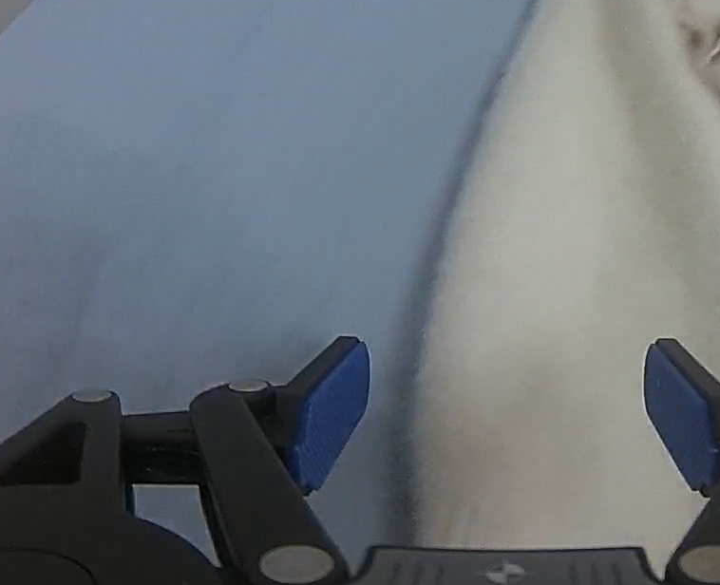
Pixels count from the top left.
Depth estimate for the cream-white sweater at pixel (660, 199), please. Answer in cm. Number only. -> 21.8
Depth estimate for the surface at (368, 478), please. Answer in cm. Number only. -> 19.8
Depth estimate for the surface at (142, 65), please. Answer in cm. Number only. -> 20.4
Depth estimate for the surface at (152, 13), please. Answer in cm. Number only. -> 20.8
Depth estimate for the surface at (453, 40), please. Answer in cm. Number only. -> 24.1
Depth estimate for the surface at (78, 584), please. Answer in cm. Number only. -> 6.3
